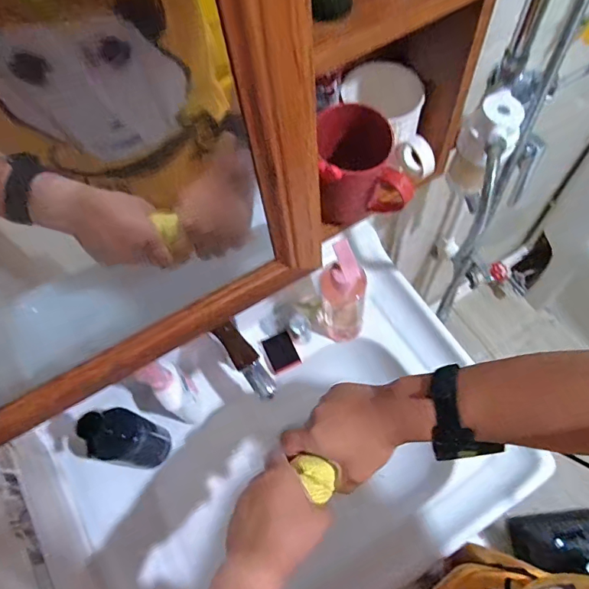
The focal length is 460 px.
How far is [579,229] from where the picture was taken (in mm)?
1276

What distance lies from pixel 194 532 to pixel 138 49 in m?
0.701

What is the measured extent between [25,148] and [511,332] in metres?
1.501

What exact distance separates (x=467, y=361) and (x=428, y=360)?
0.234ft

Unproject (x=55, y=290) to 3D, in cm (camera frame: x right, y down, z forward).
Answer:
(-43.5, -0.7, 87.3)

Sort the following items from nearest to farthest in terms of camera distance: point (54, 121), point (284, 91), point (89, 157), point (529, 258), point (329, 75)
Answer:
point (284, 91) < point (329, 75) < point (54, 121) < point (89, 157) < point (529, 258)

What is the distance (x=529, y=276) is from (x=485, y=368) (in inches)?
51.15

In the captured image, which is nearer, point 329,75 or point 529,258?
point 329,75

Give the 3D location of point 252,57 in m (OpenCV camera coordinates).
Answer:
(-0.022, -0.132, 0.259)

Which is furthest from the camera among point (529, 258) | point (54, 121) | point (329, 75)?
point (529, 258)

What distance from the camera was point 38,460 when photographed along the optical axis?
66.5 cm

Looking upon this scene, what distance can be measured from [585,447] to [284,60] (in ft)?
1.171

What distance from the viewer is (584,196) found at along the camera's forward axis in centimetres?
118.3

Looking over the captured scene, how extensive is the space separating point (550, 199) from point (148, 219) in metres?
1.153

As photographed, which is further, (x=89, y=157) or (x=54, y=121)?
(x=89, y=157)

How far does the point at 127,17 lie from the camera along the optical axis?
0.596 metres

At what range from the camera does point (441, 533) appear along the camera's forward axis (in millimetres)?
636

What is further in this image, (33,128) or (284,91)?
(33,128)

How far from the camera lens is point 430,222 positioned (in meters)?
0.992

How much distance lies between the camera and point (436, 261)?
110.6 cm

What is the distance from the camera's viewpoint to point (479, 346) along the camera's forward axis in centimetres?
158.0

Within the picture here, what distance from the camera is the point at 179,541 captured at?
2.254 ft

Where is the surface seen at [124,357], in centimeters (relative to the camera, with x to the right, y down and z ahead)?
(-16.0, 6.1, 44.8)
